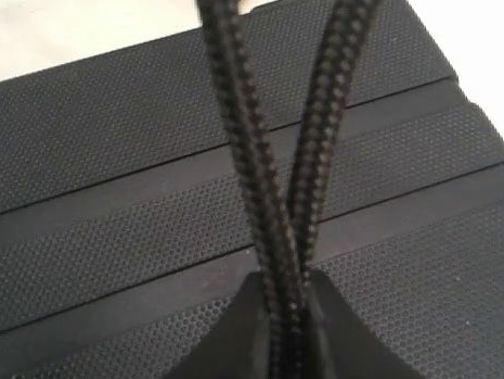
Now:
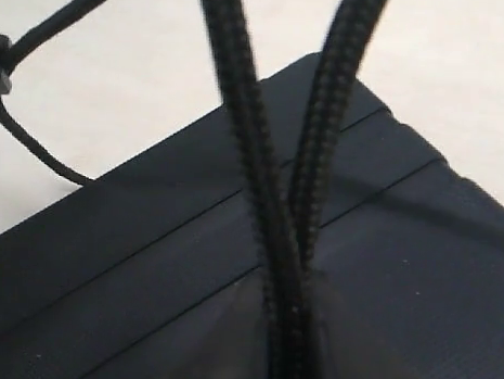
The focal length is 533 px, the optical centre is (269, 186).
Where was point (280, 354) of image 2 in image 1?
on the gripper
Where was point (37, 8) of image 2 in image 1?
out of view
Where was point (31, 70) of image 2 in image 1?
out of view
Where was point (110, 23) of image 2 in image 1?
out of view
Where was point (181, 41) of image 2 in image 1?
out of view
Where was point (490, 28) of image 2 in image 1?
out of view
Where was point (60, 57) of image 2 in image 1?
out of view
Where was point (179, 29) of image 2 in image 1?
out of view
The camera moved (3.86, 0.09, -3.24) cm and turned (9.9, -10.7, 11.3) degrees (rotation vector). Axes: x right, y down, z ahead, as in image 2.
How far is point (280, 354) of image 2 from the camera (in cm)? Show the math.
In image 1: it moves with the camera, so can't triangulate
Depth by eye ≈ 10.1 cm
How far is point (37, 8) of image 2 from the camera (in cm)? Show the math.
In image 1: out of view, so can't triangulate
Depth by eye ≈ 49.5 cm
